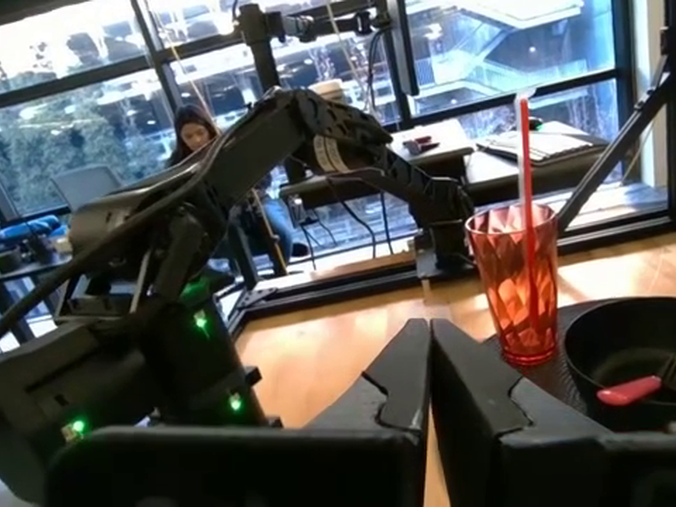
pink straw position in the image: (526,155)
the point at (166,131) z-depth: 3.4 m
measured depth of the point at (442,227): 0.7 m
